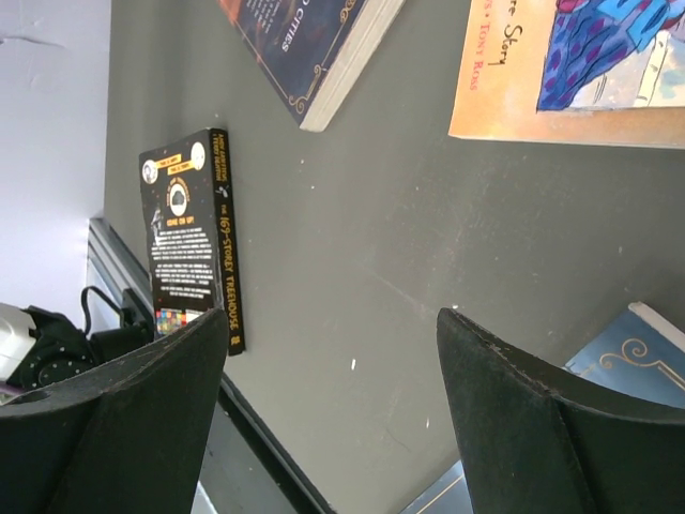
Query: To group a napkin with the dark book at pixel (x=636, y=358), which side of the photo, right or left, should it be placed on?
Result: Right.
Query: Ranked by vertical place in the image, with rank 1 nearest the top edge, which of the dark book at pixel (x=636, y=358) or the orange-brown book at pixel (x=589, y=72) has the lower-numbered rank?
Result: The orange-brown book.
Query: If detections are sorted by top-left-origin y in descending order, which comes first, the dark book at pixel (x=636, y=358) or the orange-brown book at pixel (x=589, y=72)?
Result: The dark book.
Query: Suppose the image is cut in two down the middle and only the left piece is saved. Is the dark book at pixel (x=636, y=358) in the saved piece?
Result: No.
